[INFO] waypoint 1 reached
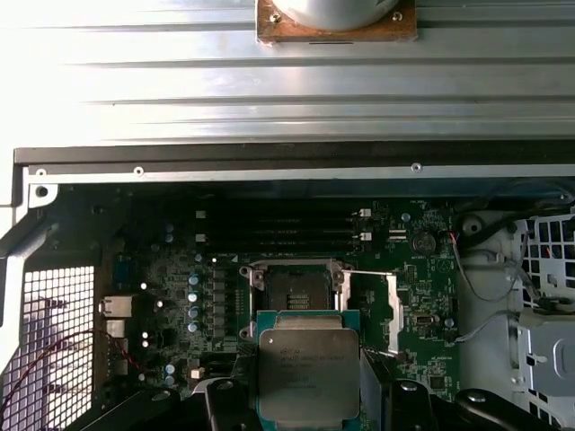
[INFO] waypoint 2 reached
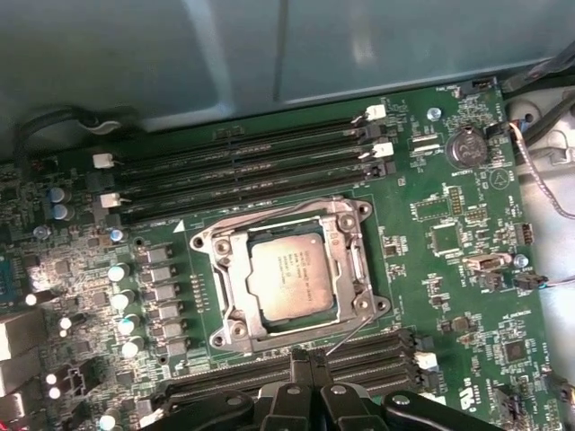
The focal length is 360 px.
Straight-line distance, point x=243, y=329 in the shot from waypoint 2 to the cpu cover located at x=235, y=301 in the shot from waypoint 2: 0.015 m.
